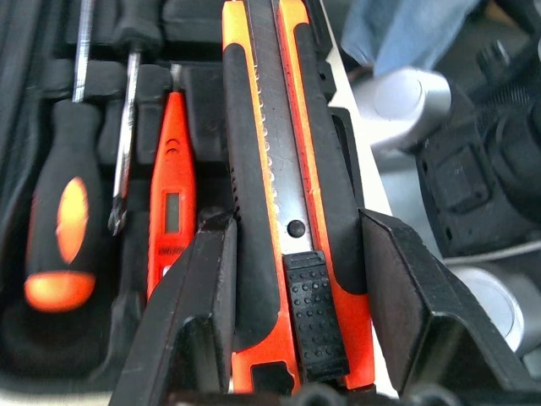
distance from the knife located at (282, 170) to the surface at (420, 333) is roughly 7 cm
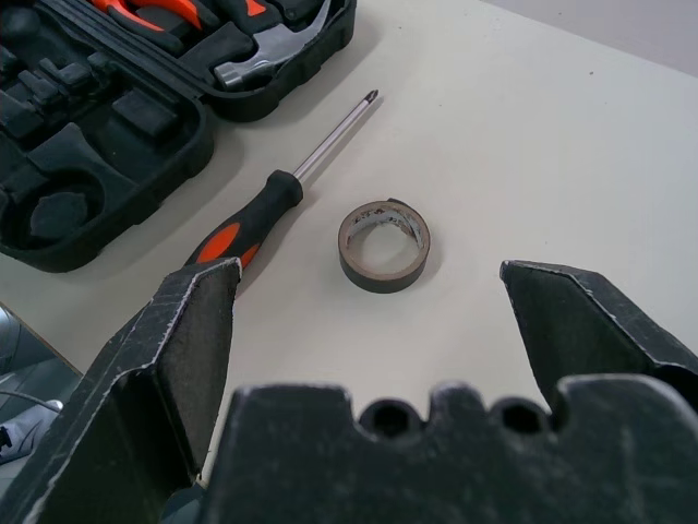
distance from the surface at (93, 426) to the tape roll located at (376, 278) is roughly 17 cm
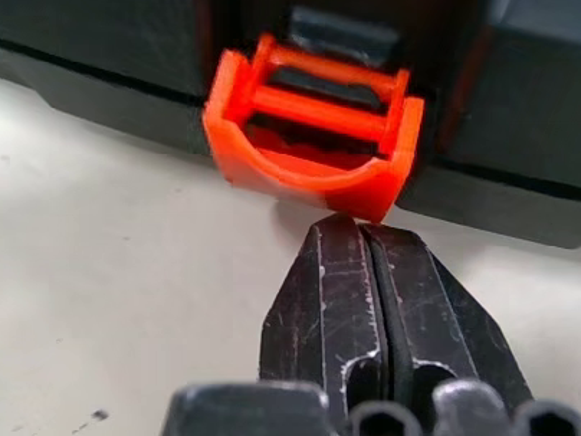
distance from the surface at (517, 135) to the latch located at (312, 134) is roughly 3 cm
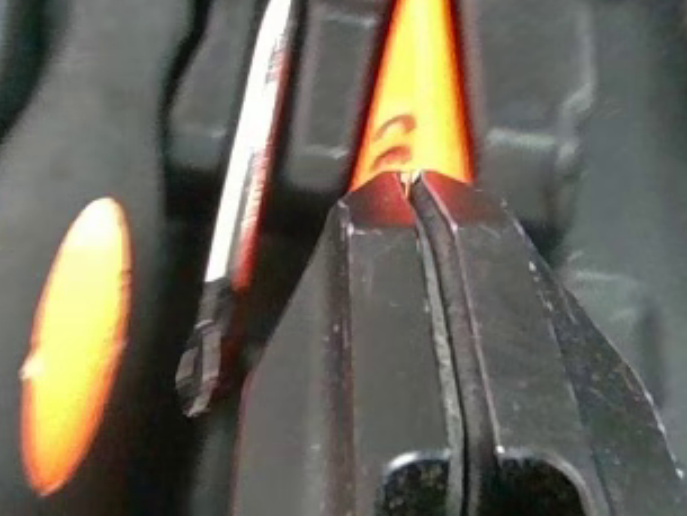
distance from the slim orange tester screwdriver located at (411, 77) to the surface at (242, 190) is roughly 3 cm
